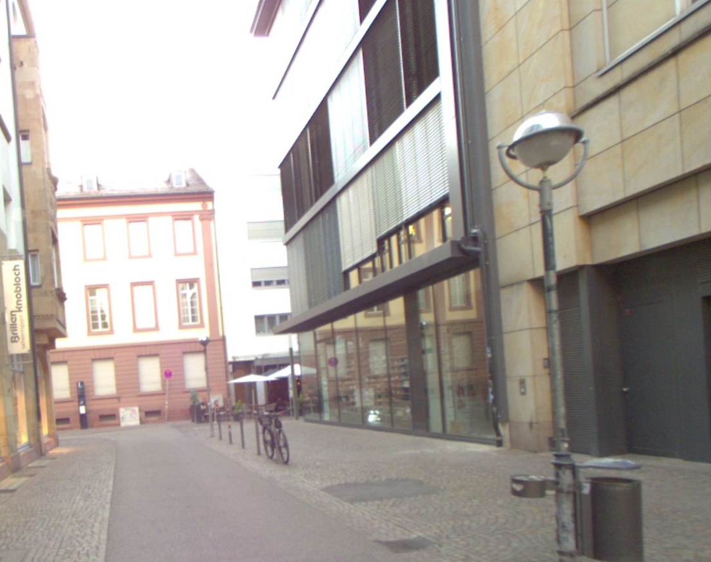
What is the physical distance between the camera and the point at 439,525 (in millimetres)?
7119

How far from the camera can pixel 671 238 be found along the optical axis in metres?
9.70

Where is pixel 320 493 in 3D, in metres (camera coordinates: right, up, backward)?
(-0.54, -3.39, -9.35)

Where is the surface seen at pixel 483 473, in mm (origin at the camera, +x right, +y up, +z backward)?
(2057, -3275, -10518)

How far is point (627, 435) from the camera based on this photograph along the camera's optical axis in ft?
35.0

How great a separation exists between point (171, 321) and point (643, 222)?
28.0m

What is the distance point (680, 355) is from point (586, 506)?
5.96 meters

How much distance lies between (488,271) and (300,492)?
576cm

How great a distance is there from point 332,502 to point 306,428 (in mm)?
13198

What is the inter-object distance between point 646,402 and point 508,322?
2.70 m

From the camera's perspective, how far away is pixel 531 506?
451cm

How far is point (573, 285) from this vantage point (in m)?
11.5

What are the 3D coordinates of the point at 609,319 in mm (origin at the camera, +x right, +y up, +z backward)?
(3785, -732, -10955)

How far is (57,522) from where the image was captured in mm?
6850

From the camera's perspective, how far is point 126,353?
1276 inches

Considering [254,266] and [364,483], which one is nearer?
[364,483]

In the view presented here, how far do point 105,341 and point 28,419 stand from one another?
18.5 meters

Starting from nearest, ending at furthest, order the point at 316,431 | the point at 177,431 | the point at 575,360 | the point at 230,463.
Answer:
the point at 575,360 < the point at 230,463 < the point at 316,431 < the point at 177,431

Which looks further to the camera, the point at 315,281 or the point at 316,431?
the point at 315,281

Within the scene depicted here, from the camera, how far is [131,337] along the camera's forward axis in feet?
107

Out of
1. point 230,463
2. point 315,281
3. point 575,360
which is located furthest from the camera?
point 315,281

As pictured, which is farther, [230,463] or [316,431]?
[316,431]

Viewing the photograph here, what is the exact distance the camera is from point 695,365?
32.2 ft
